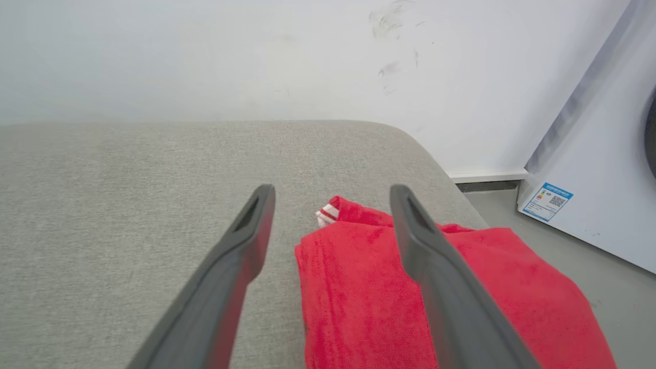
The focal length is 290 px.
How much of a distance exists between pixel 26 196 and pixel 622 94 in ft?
3.298

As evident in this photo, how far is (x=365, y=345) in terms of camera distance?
0.168 m

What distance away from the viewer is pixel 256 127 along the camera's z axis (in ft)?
1.301

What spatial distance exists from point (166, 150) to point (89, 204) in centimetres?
9.8

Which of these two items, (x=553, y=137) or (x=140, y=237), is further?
(x=553, y=137)

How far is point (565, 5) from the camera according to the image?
1.831 ft

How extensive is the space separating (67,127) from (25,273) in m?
0.239

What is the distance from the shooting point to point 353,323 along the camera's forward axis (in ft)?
0.578

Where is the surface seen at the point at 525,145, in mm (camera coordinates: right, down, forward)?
(557, -111, 802)

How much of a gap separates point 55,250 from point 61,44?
43.2 cm

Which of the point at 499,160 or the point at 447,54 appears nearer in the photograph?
the point at 447,54

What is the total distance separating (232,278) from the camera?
2.82 inches

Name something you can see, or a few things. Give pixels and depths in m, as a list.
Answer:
- garment (366, 298): 0.186 m
- white washing machine (633, 162): 0.654 m

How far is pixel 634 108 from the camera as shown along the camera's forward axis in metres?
0.600

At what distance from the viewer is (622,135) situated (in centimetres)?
63.7

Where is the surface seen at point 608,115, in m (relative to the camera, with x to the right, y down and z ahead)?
(0.645, -0.157, 0.631)

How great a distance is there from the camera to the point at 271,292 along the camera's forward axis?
0.696ft

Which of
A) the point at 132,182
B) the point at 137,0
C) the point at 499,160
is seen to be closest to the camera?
the point at 132,182
